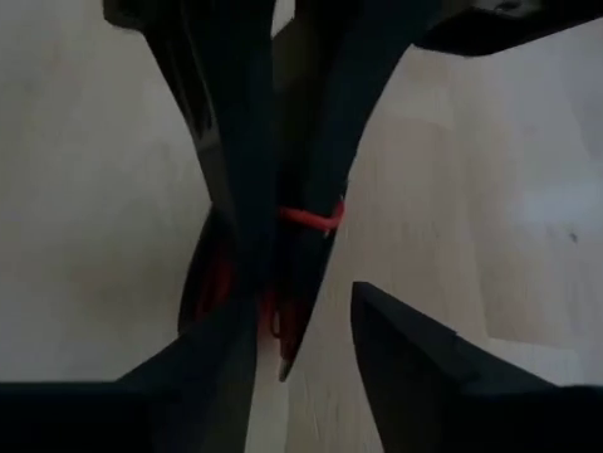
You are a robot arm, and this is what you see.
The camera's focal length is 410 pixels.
Q: What's the as-the-crow-flies distance from the point at (x=519, y=315) to the point at (x=472, y=300), in centimeters?
A: The actual distance between the point at (x=519, y=315) and the point at (x=472, y=300) is close to 2.3 cm.
Q: what depth is the point at (x=519, y=315) at
I need it in centimeters.
A: As far as I can tell, the point at (x=519, y=315) is 19.2 cm from the camera.
Q: Please tell me the depth of the point at (x=519, y=154) as seen from the camera. I need it in centimeters.
A: Relative to the camera, the point at (x=519, y=154) sits at a depth of 24.2 cm.
Q: What's the distance to the point at (x=106, y=288) from the camera position, in centimeters?
A: The camera is separated from the point at (x=106, y=288) by 15.1 cm.
Q: How much further from the lens than the point at (x=472, y=300) is the point at (x=426, y=108), in centimeters?
A: The depth of the point at (x=426, y=108) minus the depth of the point at (x=472, y=300) comes out to 5.1 cm.
Q: Work out how far the point at (x=480, y=123) is from the camera's viewpoint. I need it in centimeters.
A: As far as I can tell, the point at (x=480, y=123) is 24.7 cm from the camera.
